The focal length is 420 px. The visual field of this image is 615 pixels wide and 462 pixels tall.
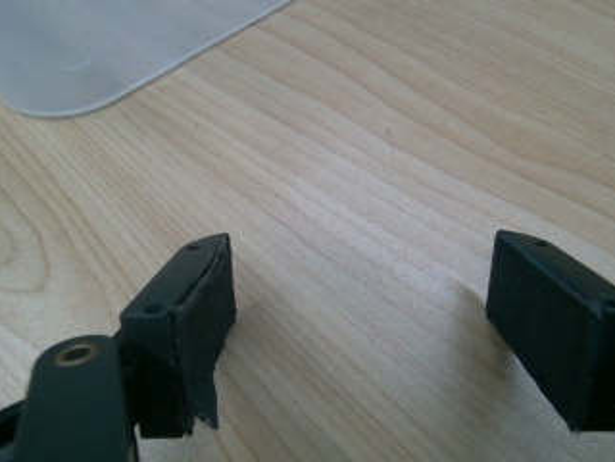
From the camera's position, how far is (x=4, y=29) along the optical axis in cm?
17.2

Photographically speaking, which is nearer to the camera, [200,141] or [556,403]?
[556,403]

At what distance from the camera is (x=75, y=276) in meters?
0.116

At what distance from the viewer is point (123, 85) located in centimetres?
15.4

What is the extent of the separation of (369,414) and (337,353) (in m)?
0.016

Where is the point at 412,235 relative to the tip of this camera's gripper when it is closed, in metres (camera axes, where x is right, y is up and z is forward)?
(0.016, 0.007, 0.006)

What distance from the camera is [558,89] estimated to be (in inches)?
5.72

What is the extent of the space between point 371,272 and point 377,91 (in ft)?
0.231

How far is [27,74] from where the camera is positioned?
158 millimetres

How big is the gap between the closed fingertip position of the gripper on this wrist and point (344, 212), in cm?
1.8

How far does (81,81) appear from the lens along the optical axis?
0.155m

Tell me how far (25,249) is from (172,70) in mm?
80

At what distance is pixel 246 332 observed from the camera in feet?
0.348

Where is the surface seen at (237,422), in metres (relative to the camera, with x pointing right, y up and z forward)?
(-0.016, -0.044, 0.095)

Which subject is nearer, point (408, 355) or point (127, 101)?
point (408, 355)

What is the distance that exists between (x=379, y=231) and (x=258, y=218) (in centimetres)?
3.5

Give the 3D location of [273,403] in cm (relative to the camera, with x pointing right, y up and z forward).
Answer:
(-0.8, -4.0, 9.7)

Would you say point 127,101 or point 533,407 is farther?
point 127,101

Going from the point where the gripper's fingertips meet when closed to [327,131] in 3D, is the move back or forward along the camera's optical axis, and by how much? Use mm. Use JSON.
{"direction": "forward", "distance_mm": 27}

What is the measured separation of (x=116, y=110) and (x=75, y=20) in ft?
0.194

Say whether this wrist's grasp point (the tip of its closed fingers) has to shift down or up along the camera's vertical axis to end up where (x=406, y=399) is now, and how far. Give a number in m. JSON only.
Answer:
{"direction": "down", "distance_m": 0.031}

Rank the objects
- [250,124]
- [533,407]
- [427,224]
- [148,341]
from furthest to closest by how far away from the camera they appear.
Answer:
[250,124]
[427,224]
[533,407]
[148,341]

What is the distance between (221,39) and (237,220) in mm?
84

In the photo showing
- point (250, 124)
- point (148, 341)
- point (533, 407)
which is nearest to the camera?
point (148, 341)

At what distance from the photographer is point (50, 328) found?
0.357 ft

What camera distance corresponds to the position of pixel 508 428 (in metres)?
0.092

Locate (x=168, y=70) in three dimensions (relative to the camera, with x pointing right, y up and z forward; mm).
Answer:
(-51, 60, 157)
